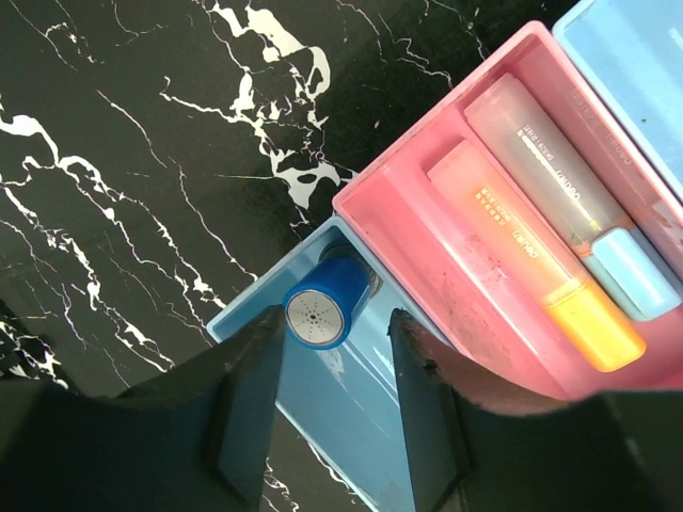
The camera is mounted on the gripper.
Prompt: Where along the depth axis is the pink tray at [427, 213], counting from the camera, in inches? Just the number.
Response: 7.7

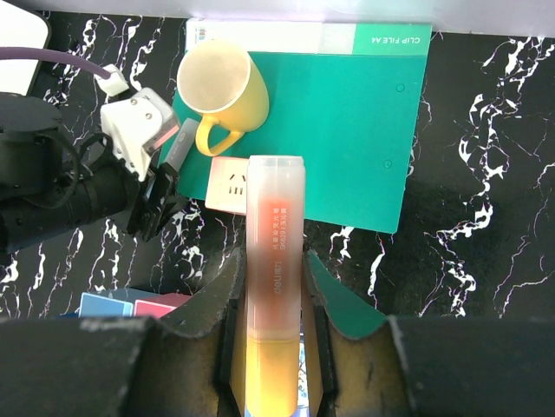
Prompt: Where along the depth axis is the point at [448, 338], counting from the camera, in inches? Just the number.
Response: 1.3

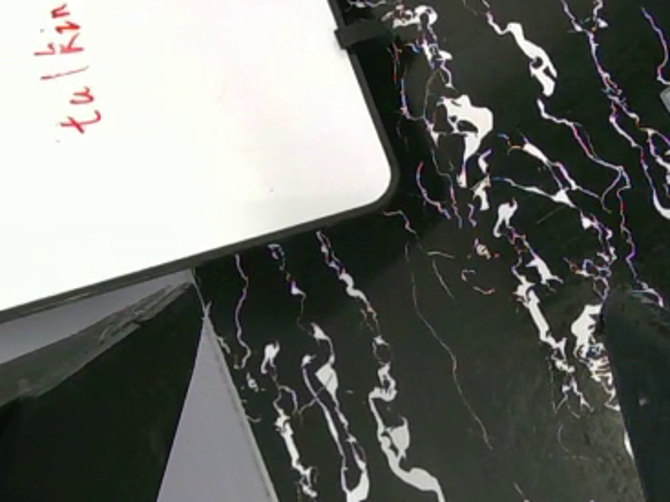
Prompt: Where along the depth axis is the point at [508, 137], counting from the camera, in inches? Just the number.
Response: 16.2

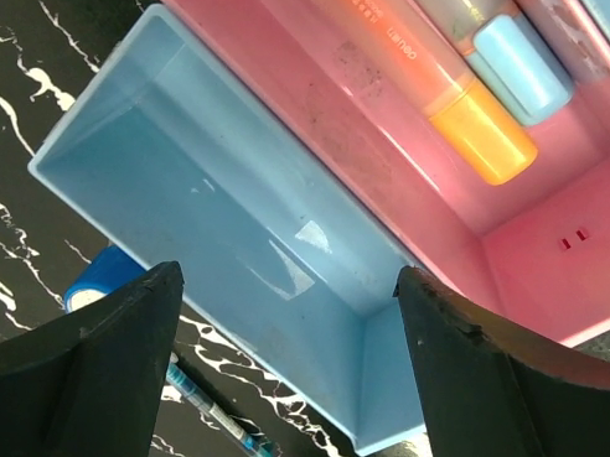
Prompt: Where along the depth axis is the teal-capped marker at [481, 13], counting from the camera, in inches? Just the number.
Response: 6.4

